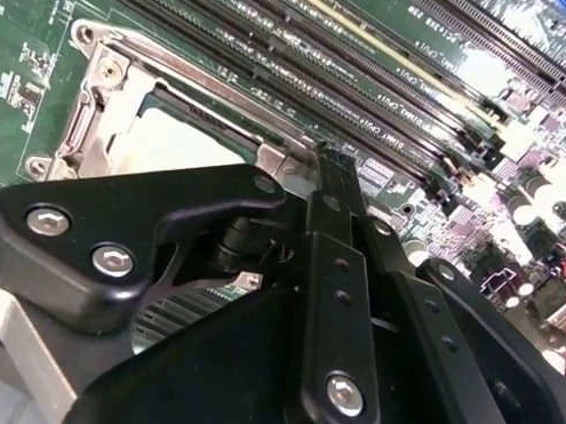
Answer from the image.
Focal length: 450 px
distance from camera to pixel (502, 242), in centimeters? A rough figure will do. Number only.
17
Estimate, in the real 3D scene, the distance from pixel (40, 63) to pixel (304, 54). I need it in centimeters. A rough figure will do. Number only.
9
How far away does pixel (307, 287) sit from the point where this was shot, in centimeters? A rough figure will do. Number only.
9
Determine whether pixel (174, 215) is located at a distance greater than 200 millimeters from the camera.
no
